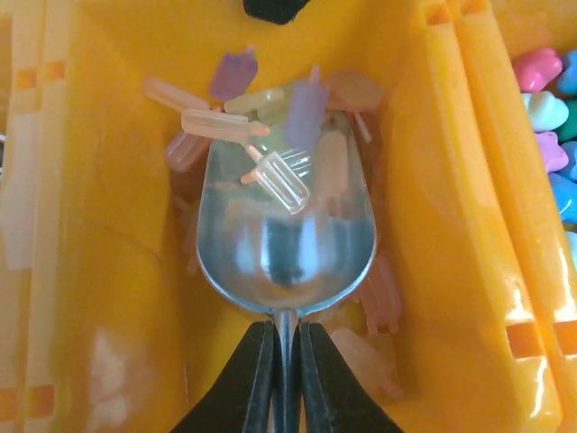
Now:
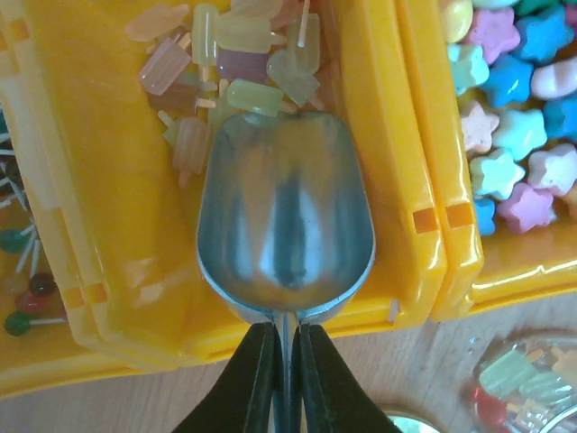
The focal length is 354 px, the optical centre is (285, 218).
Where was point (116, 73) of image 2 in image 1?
[142, 143]
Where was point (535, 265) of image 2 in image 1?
out of view
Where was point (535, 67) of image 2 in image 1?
out of view
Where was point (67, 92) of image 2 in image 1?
[86, 141]
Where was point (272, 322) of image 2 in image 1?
on the gripper
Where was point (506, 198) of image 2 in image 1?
out of view
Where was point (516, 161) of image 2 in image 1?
out of view
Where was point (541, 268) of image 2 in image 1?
out of view
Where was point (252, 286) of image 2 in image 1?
moved
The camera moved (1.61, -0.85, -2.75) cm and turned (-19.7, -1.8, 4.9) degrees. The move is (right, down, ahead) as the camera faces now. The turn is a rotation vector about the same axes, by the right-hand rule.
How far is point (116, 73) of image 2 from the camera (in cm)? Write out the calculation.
Match in image 1: (142, 143)
Lens distortion: small
Without the rotation = (142, 143) rotated by (19.7, 1.8, -4.9) degrees = (124, 17)
Parallax in y = 17 - 73 = -56 px
Pixels from centre = 17 - 218 = -201 px
Depth = (focal length * move down - pixels from centre * move ahead) / parallax = (354 * (-0.85) - (-201) * (-2.75)) / (-56) = (-300.9 - 552.75) / (-56) = -853.65 / (-56) = 15.2 cm
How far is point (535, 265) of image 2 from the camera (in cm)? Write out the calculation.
Match in image 1: out of view, so can't triangulate
Depth by eye: about 14.0 cm
